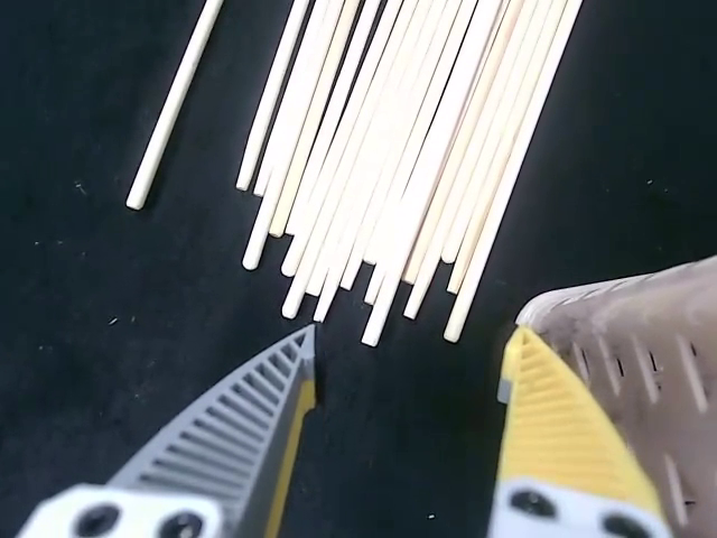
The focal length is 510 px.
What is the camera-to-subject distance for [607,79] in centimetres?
20.7

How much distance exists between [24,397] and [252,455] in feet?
0.454

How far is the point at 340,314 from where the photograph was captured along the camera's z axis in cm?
18.9

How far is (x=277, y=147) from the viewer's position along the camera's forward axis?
0.197 m

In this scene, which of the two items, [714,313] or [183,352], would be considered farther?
[183,352]

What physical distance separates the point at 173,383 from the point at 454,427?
0.336ft

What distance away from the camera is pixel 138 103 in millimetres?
202

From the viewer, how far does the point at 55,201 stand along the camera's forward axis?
0.641 ft

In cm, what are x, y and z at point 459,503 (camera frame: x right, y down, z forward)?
(4.0, 8.5, 18.0)

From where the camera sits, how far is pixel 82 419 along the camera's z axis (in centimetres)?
18.2

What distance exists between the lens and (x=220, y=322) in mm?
188

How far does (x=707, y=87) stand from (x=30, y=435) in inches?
11.51

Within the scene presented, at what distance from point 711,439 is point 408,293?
0.109 meters

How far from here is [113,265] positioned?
0.191 metres

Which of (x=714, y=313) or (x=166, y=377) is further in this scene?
(x=166, y=377)

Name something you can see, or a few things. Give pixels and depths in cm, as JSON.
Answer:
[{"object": "pale wooden chopsticks", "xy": [381, 169], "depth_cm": 19.7}, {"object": "single stray chopstick", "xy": [174, 107], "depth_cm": 20.1}]

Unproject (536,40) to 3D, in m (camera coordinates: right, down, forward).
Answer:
(0.076, -0.089, 0.206)
